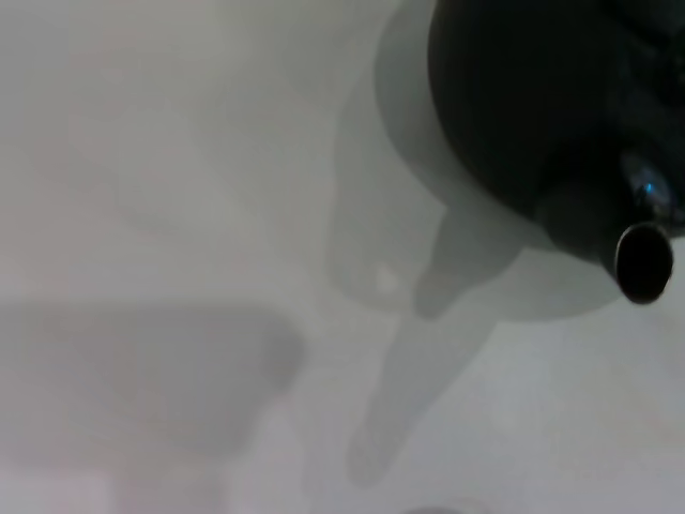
[request] Depth to the spot at pixel (371,271), please.
[reply] 222 mm.
[request] Estimate the camera's range to the teapot at (534,97). If it isn't there, say N/A.
[reply] 189 mm.
